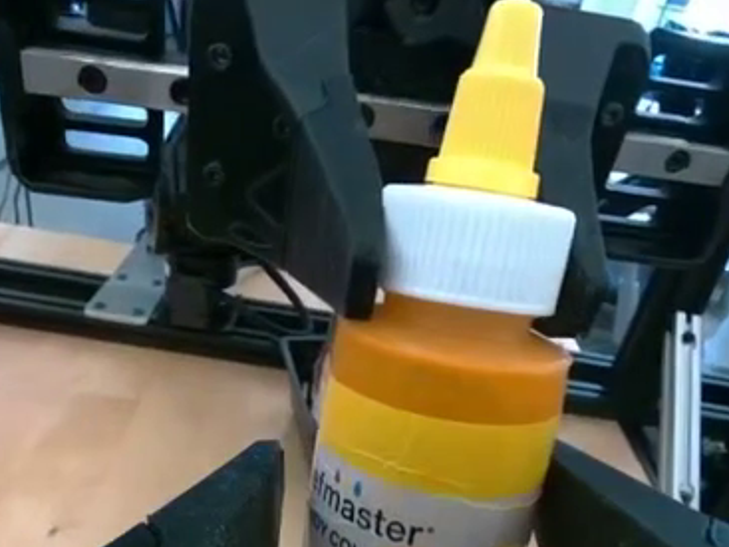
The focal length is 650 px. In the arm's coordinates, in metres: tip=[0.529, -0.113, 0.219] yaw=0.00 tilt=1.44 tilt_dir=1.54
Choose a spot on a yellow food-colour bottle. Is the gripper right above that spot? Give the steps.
Yellow food-colour bottle: at (443, 398)
Going straight down, the gripper lands at: (400, 461)
Error right in the picture ≈ 0.000 m
Error up in the picture ≈ -0.017 m (measured parallel to the ground, though from here the point appears above the landing spot)
Picture right, in the arm's axes = (cos(yaw), sin(yaw)) = (cos(0.00), sin(0.00)) = (1.000, 0.000)
Picture up, in the arm's axes = (-sin(yaw), cos(yaw)) = (0.000, 1.000)
Move = error right × picture right + error up × picture up = 0.000 × (1.000, 0.000) + (-0.017) × (0.000, 1.000) = (0.000, -0.017) m
New position = tip + move = (0.529, -0.113) + (0.000, -0.017) = (0.529, -0.130) m
Length of the move = √(0.000² + (-0.017)²) = 0.017 m
Lined up (within 0.02 m)? 0.017 < 0.02, so yes
